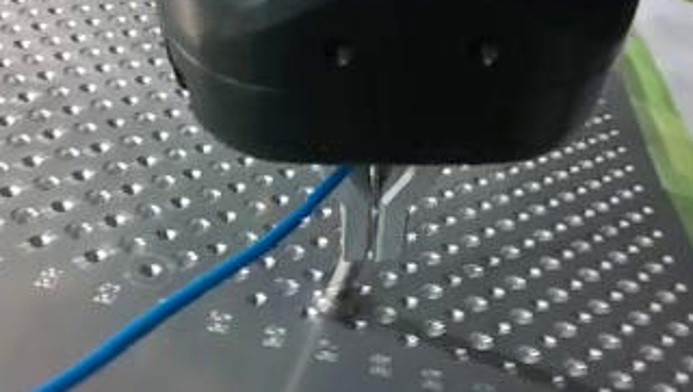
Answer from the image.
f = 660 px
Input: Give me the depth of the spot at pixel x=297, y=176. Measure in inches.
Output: around 12.0 inches
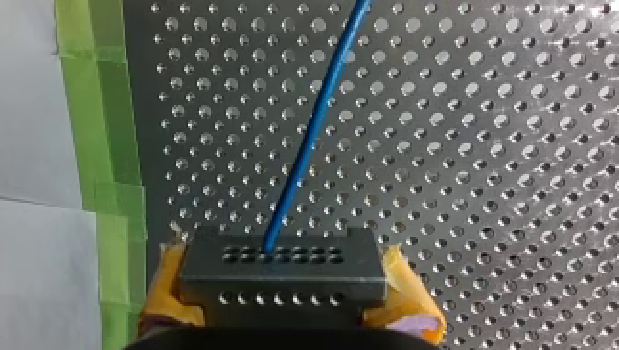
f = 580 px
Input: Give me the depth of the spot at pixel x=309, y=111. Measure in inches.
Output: around 15.6 inches
